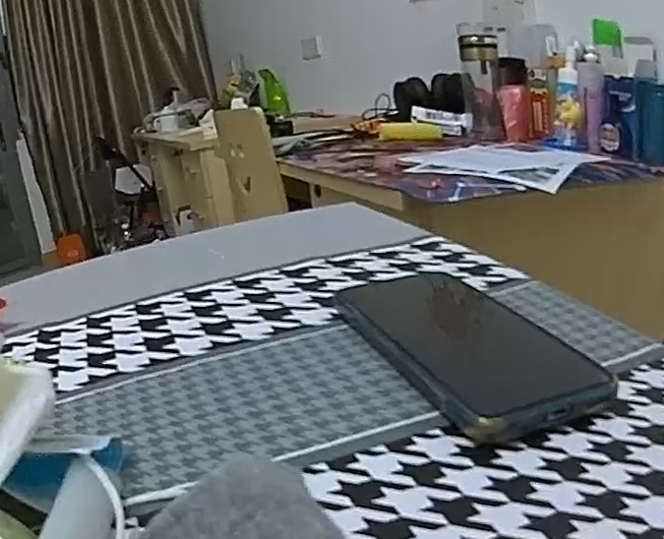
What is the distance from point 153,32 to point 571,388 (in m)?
3.888

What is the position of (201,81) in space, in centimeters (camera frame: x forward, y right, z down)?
(372.4, -80.2, -125.4)

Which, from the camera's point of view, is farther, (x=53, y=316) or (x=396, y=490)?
(x=53, y=316)

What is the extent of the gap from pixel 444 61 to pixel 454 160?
0.777 m

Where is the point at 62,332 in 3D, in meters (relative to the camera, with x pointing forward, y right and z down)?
(0.385, -0.184, 0.036)

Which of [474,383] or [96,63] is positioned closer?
[474,383]

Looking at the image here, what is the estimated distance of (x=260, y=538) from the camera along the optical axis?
4.82 inches

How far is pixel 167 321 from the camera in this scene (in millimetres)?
377

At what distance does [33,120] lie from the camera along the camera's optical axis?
11.046 ft

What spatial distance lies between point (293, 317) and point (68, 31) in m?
3.721

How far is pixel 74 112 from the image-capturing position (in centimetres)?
345.9

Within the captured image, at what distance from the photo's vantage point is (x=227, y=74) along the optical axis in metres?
3.416

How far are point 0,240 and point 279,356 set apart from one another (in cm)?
394.9

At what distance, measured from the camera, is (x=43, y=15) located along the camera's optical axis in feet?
10.649

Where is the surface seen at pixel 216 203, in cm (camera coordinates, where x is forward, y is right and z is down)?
(187.8, -35.3, -21.8)

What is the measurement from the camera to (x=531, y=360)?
25.6 centimetres

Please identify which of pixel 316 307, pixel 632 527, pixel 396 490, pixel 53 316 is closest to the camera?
pixel 632 527

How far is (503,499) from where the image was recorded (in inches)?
7.47

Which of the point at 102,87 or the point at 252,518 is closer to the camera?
the point at 252,518

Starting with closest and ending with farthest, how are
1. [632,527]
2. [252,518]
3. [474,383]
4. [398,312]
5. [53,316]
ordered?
[252,518], [632,527], [474,383], [398,312], [53,316]

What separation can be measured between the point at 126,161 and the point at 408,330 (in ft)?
10.306

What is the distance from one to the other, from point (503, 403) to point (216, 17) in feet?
11.722

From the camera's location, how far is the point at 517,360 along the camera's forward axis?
257 mm
